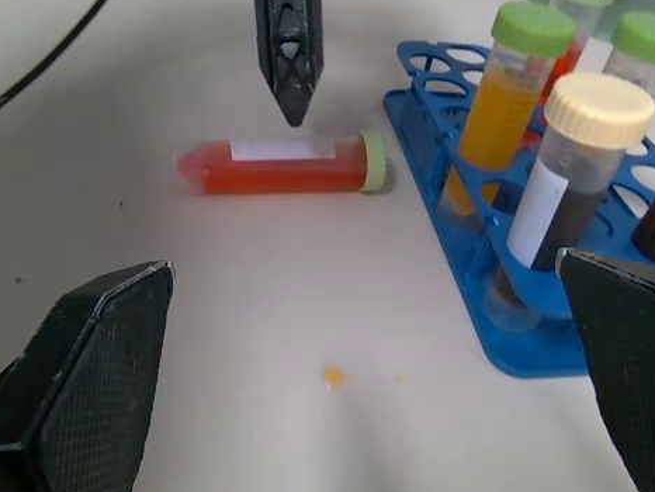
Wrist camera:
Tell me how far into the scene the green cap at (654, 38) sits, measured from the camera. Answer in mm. Close to 243 millimeters.
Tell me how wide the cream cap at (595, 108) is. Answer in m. The cream cap at (595, 108): about 0.032 meters.
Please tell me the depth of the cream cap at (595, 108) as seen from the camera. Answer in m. Its depth is about 0.179 meters.
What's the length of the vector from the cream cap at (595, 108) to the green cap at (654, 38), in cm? My estimate is 9.8 centimeters.
